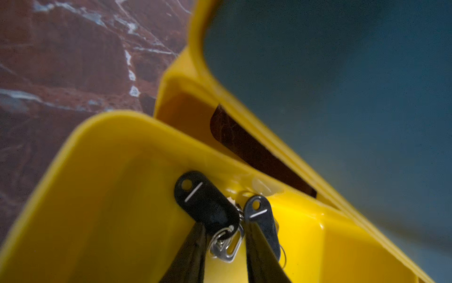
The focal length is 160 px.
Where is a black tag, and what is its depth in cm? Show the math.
Position in the image: (201, 201)
Endpoints: (179, 177), (234, 233)
Apparent size = √((234 - 179)² + (233 - 177)²) = 78 px
Actual size ≈ 5.0 cm
Depth = focal length × actual size / apparent size = 160 × 5.0 / 78 = 10.3 cm
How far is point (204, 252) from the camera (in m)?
0.090
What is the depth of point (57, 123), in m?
0.077
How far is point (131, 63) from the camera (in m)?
0.098
